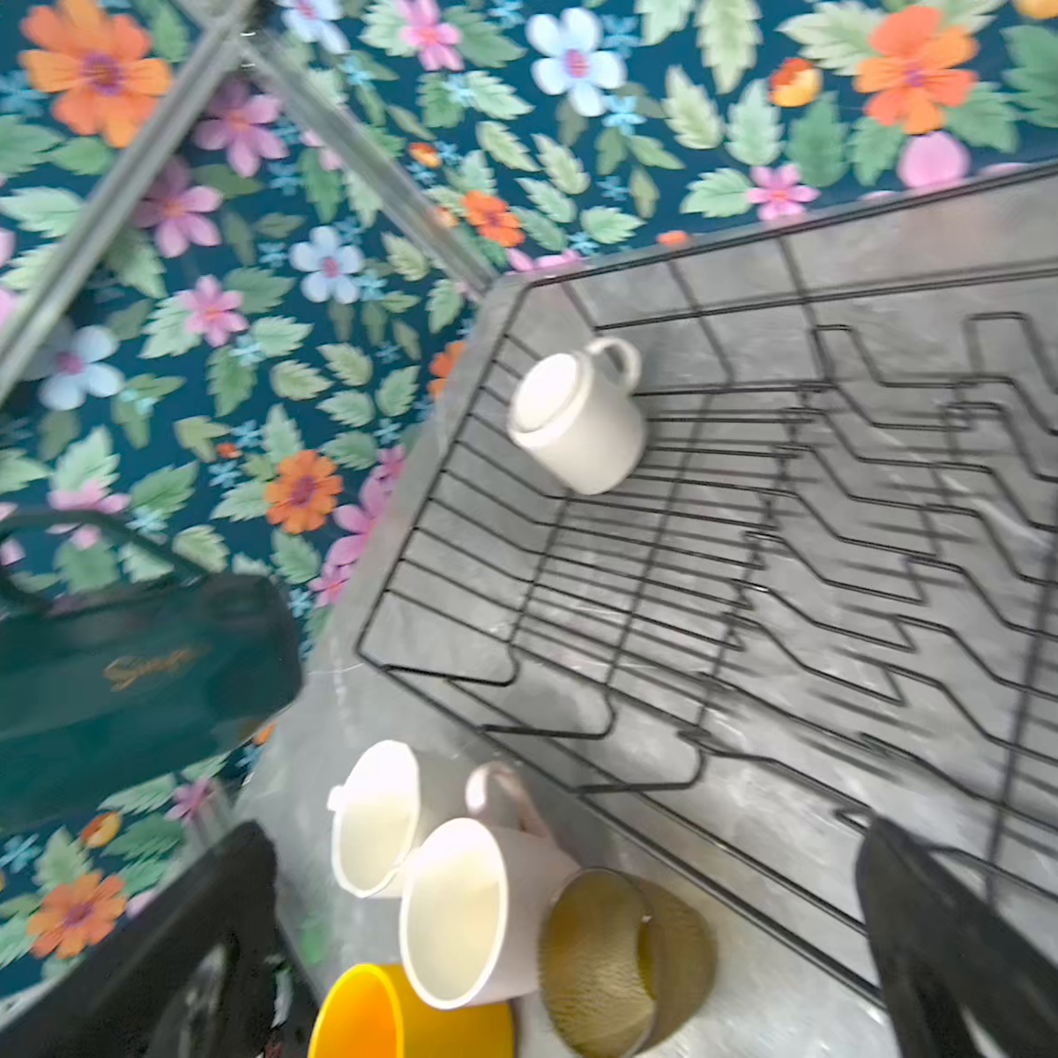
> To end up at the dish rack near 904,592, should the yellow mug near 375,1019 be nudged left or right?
Right.
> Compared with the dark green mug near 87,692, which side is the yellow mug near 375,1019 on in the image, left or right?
Right.
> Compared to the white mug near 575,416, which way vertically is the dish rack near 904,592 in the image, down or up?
Down.
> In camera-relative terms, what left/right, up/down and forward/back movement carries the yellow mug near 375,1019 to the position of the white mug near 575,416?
0.131 m right, 0.366 m up, 0.055 m forward.
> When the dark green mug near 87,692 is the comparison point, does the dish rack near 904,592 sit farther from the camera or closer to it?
Farther.
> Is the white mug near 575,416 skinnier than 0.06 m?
No.
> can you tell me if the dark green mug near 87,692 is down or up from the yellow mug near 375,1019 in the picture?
Up.
